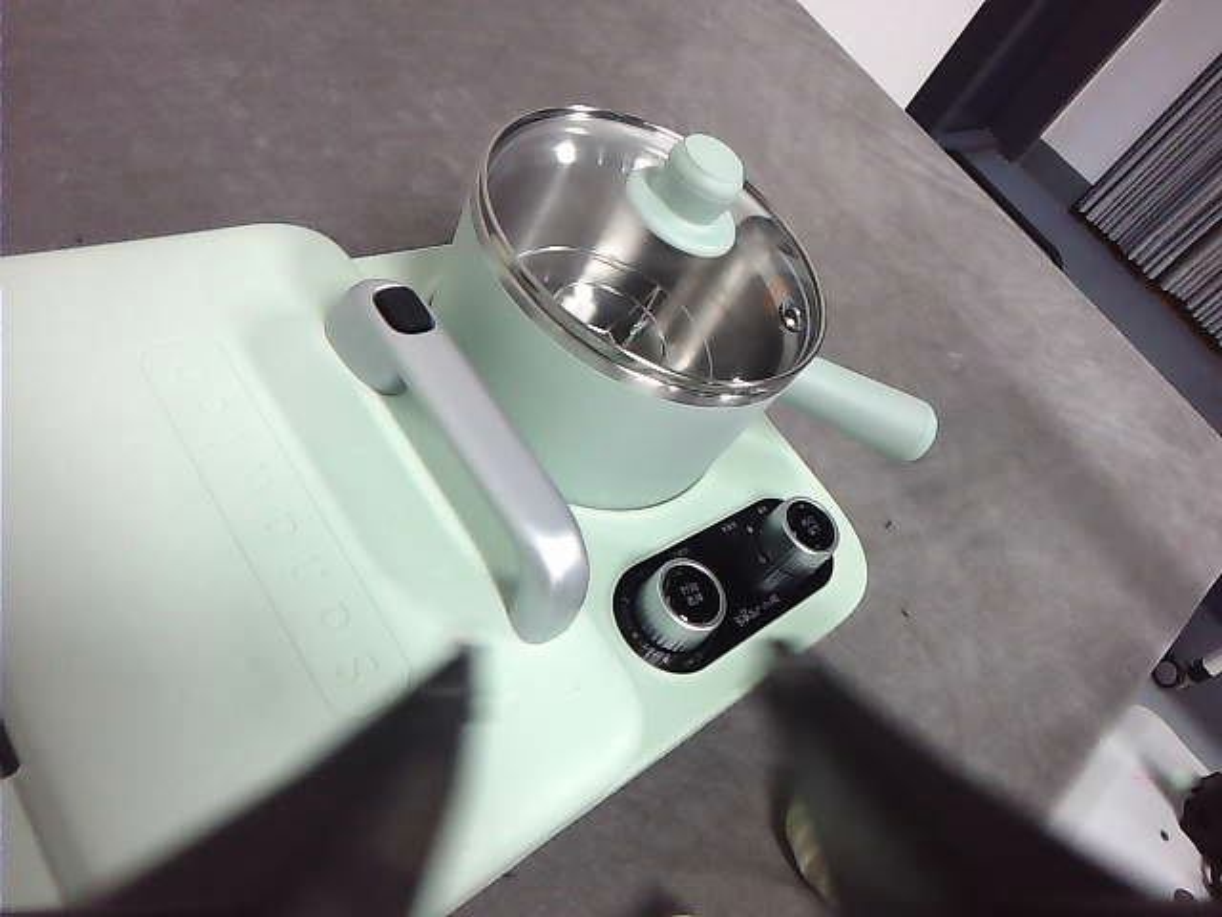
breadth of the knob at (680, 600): 1.4 in
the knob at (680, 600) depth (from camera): 13.6 in
